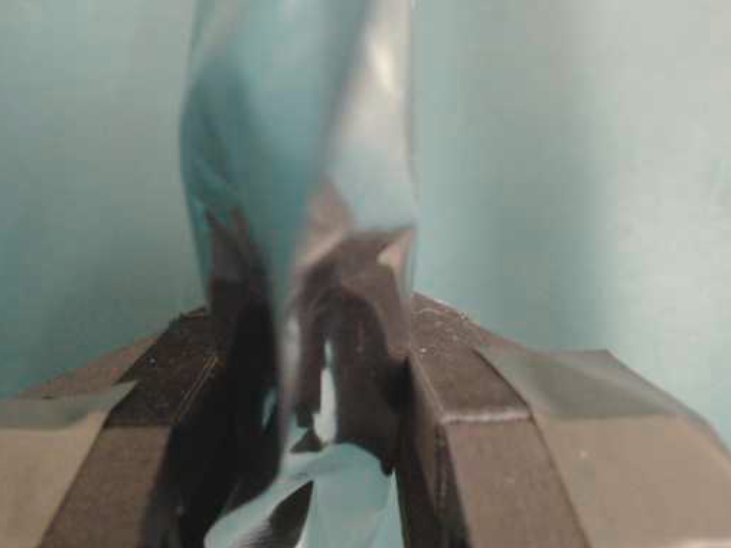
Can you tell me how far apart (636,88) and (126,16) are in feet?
0.345

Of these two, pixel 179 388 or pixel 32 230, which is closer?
pixel 179 388

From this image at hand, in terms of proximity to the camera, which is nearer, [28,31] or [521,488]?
[521,488]

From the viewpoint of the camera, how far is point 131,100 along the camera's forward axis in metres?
0.178

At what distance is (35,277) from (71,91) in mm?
39

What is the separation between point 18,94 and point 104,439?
0.384ft

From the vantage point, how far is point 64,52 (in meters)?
0.182

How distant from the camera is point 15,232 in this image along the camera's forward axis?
0.546 feet

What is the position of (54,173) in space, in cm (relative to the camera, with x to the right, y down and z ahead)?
(-5.9, -1.9, 17.1)

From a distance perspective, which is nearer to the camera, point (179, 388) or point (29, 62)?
point (179, 388)

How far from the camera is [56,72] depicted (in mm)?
180

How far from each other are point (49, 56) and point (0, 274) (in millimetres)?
47

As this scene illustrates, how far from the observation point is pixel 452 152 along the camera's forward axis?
0.184 m

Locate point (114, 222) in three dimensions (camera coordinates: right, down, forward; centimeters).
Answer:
(-4.6, -0.9, 16.8)

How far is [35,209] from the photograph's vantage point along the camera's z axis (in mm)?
168

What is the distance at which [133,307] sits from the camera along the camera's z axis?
161 millimetres

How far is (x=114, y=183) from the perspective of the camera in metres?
0.171

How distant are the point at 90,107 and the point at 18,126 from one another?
14 mm

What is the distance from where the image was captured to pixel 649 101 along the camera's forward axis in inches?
7.39

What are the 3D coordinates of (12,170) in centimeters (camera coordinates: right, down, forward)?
(-6.7, -1.9, 17.1)
